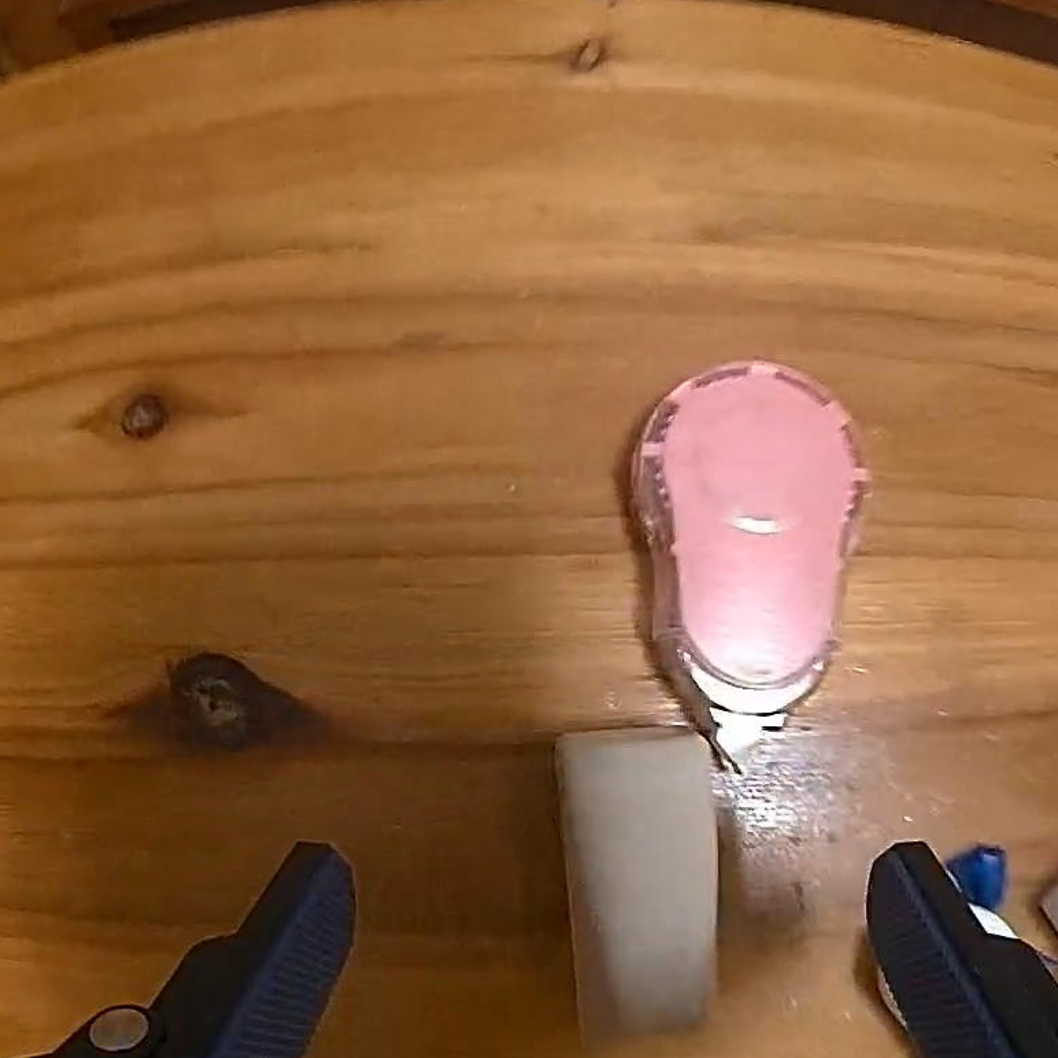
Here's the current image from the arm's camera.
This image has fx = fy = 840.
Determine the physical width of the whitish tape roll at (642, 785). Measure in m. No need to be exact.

0.02

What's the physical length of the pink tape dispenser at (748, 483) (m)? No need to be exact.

0.07

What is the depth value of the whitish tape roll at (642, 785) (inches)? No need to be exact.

5

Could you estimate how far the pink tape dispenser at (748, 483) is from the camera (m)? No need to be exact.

0.15

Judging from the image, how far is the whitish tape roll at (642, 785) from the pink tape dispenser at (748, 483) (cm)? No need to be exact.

6

